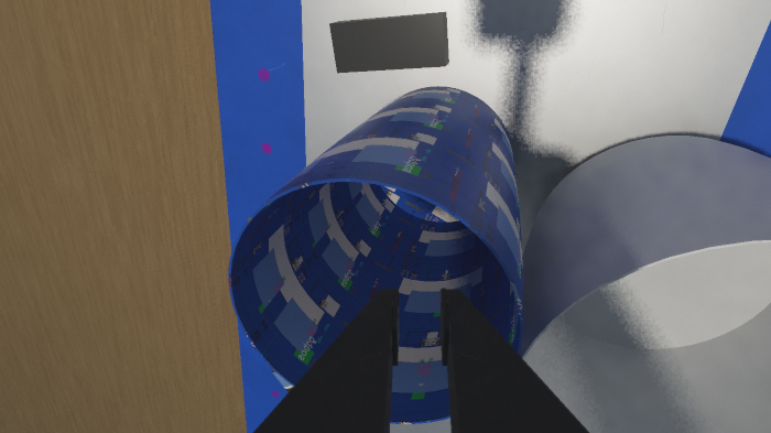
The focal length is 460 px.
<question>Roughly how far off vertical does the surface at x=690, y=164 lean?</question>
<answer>4°</answer>
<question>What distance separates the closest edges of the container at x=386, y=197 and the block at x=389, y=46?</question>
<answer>1.4 centimeters</answer>
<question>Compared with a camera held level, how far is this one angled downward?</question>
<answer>58°</answer>
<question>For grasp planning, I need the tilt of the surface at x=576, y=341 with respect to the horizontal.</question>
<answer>80°</answer>
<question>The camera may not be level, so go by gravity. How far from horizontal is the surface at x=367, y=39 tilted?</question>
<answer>0°</answer>
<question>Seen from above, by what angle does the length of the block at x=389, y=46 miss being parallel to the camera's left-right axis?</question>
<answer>7°</answer>
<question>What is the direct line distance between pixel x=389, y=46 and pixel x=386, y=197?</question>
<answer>11.4 centimeters</answer>
